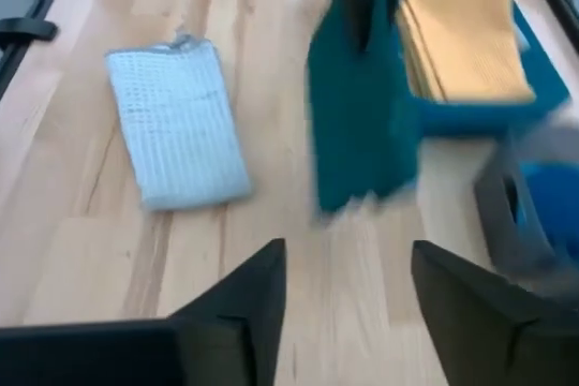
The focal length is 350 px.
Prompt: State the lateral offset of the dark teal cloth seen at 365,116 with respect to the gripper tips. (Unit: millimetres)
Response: right by 13 millimetres

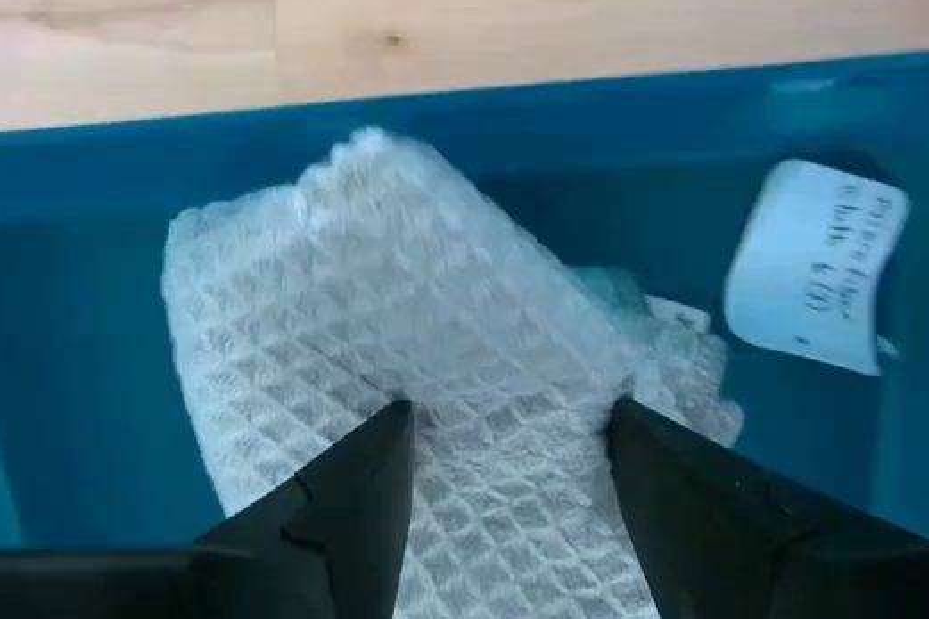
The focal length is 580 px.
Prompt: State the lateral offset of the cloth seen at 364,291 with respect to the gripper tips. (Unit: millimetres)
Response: left by 26 millimetres

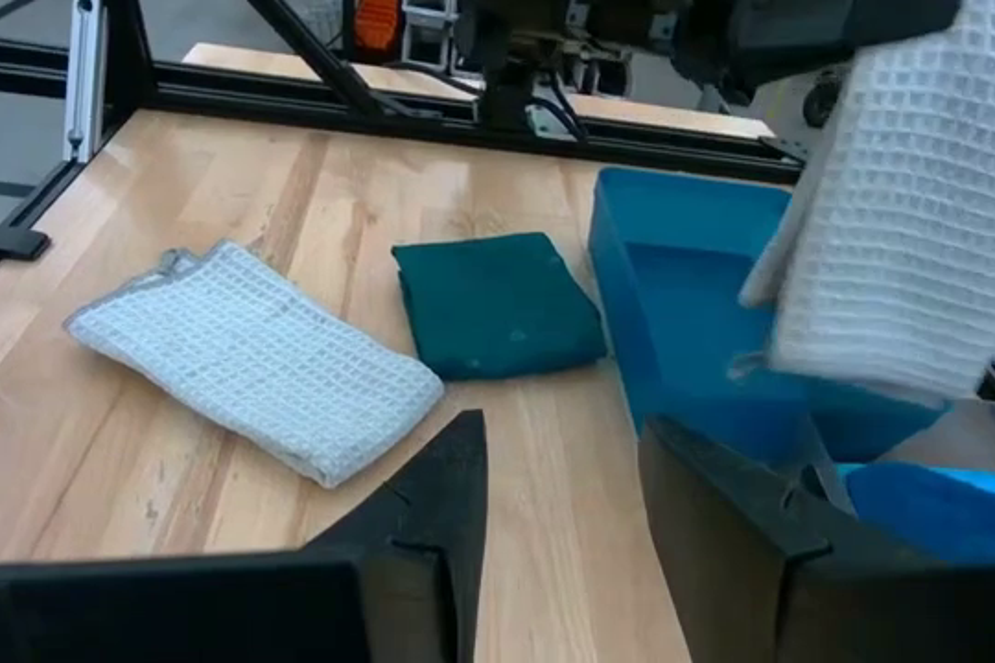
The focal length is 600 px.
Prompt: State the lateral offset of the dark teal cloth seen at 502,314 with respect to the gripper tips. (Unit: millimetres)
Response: left by 20 millimetres

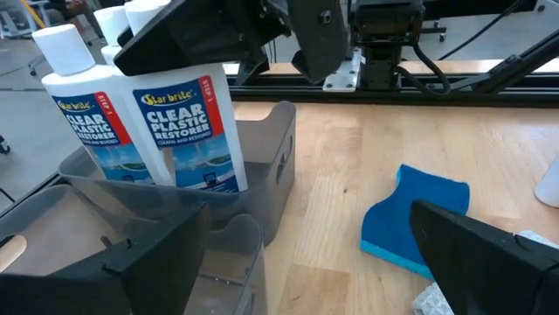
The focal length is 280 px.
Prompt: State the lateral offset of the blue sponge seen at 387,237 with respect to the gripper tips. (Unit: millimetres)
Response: right by 76 millimetres

